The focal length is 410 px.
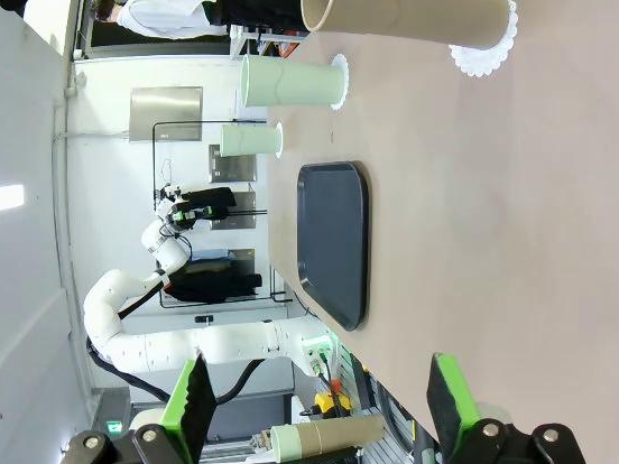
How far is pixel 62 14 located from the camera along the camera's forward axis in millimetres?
3304

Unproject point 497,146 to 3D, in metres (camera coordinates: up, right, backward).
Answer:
(0.075, 0.160, -0.317)

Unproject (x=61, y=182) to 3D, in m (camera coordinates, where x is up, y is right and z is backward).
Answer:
(0.556, -2.606, -3.707)

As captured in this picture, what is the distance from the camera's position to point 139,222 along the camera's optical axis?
4201 mm

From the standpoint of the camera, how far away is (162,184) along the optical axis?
165.89 inches

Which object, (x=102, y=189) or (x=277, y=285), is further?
(x=277, y=285)

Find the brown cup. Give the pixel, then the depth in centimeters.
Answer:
(410,5), 25.1 centimeters

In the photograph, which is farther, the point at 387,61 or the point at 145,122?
the point at 145,122

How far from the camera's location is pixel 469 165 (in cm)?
35.6

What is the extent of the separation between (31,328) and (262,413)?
3.325 meters

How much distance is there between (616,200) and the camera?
20.8 cm

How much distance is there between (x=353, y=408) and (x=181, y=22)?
2.346 metres

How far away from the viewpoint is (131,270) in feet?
13.880

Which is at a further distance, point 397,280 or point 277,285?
point 277,285

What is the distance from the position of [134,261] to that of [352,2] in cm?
448.0

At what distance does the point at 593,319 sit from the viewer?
0.739 feet

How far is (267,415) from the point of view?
5138mm

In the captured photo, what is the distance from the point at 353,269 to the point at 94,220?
13.842 feet
